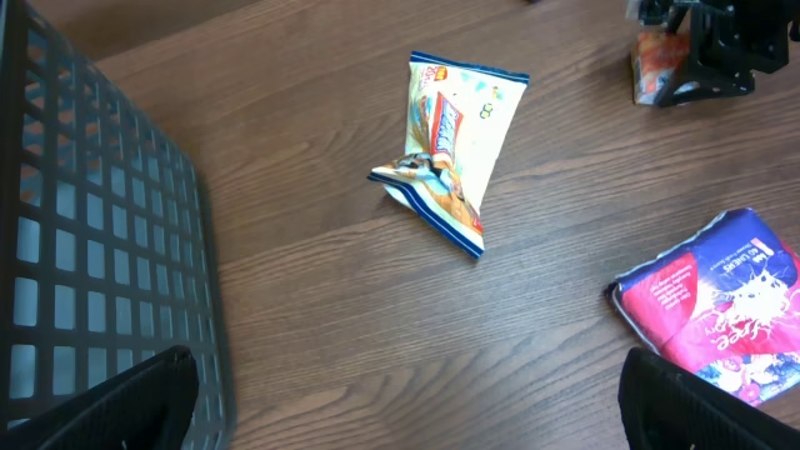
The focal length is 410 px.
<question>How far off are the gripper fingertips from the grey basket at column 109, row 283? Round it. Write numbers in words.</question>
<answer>Twenty-seven centimetres.</answer>
